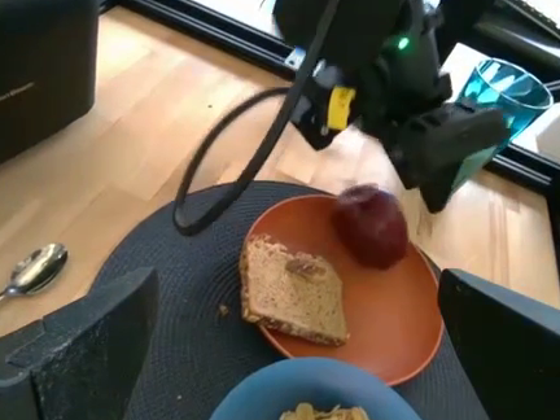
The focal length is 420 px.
How much jaw opening does the small red fruit seen at (371, 224) require?
(a) 13.4 centimeters
(b) 3.1 centimeters
(c) 27.9 centimeters
(d) 6.5 centimeters
d
Compare the depth of the small red fruit seen at (371, 224) and the metal spoon seen at (27, 278); which is closer to the camera?
(a) the small red fruit
(b) the metal spoon
b
please estimate depth for the brown toast slice seen at (293, 292)
(a) 57.4 centimeters
(b) 36.7 centimeters
(c) 89.9 centimeters
(d) 140.7 centimeters
b
Calculate the distance from the metal spoon seen at (27, 278) to the brown toast slice seen at (293, 292).
(a) 21.9 centimeters
(b) 12.3 centimeters
a
